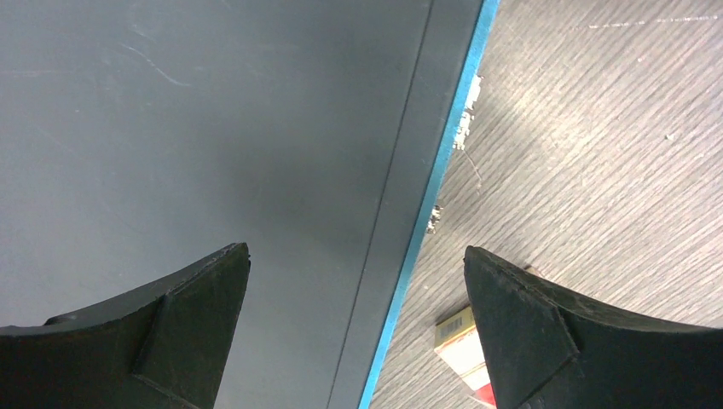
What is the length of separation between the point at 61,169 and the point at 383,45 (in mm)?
165

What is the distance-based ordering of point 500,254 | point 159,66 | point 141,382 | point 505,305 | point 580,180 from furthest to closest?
point 500,254 > point 580,180 > point 159,66 > point 505,305 > point 141,382

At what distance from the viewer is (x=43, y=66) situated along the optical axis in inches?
6.30

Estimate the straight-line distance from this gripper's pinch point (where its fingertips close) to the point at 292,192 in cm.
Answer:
3.6

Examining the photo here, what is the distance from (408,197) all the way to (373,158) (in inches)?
0.81

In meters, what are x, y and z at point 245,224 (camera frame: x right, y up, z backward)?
(-0.052, -0.008, -0.166)

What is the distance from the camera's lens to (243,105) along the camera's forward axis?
14.7 cm

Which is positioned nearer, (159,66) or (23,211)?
(159,66)

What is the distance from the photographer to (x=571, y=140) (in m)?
0.164

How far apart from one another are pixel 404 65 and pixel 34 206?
20.0cm

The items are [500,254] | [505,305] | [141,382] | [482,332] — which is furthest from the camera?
[500,254]

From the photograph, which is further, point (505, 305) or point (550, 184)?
point (550, 184)

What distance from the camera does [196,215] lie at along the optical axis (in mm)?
170

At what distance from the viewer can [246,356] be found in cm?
19.3

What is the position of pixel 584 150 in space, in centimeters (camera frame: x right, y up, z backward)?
(10.1, 2.6, -16.5)

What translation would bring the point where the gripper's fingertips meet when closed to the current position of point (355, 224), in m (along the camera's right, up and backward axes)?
(0.000, 0.011, -0.004)

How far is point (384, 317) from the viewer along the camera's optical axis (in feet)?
0.545

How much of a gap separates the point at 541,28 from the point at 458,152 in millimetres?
61

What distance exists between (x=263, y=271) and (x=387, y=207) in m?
0.068

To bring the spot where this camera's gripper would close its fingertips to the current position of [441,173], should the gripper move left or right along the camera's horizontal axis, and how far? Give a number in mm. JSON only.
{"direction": "right", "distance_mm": 33}

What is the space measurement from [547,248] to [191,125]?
0.176 meters

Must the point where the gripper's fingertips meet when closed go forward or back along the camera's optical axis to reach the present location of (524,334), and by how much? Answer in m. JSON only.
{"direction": "back", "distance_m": 0.054}

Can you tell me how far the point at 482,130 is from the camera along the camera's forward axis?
0.171 metres

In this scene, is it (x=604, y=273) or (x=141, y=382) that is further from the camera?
(x=604, y=273)

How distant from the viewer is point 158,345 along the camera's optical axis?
83 mm

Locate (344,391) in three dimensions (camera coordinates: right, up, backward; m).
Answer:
(-0.008, -0.094, -0.186)

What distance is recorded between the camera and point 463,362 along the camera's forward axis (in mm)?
193
